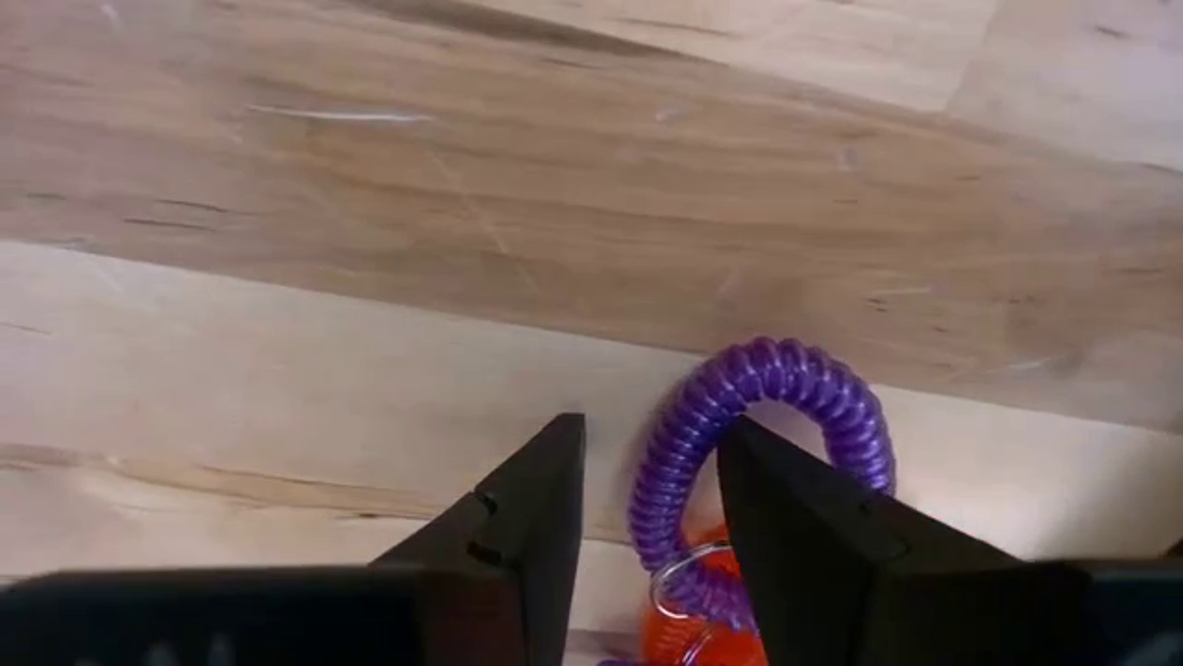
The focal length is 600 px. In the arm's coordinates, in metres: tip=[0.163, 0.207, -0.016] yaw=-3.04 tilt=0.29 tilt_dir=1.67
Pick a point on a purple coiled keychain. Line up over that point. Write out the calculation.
Purple coiled keychain: pixel (777, 417)
Spot straight below the gripper: (654, 437)
Error right in the image ≈ 0.021 m
Error up in the image ≈ 0.006 m
Image right, in the arm's axes = (cos(yaw), sin(yaw)) = (cos(-3.04), sin(-3.04)) = (-0.995, -0.101)
Image up, in the arm's axes = (-sin(yaw), cos(yaw)) = (0.101, -0.995)
Move = error right × image right + error up × image up = 0.021 × (-0.995, -0.101) + 0.006 × (0.101, -0.995) = (-0.020, -0.008) m
Target = tip + move = (0.163, 0.207) + (-0.020, -0.008) = (0.143, 0.199) m
Length of the move = √((-0.020)² + (-0.008)²) = 0.022 m
Lined up before moving (within 0.02 m)? 0.022 ≥ 0.02, so no
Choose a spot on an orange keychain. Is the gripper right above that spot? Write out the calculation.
Orange keychain: pixel (666, 633)
Spot straight below the gripper: (654, 437)
Error right in the image ≈ 0.005 m
Error up in the image ≈ -0.058 m
Image right, in the arm's axes = (cos(yaw), sin(yaw)) = (cos(-3.04), sin(-3.04)) = (-0.995, -0.101)
Image up, in the arm's axes = (-sin(yaw), cos(yaw)) = (0.101, -0.995)
Move = error right × image right + error up × image up = 0.005 × (-0.995, -0.101) + (-0.058) × (0.101, -0.995) = (-0.011, 0.057) m
Target = tip + move = (0.163, 0.207) + (-0.011, 0.057) = (0.152, 0.264) m
Length of the move = √((-0.011)² + 0.057²) = 0.058 m
Lined up (within 0.02 m)? 0.058 ≥ 0.02, so no
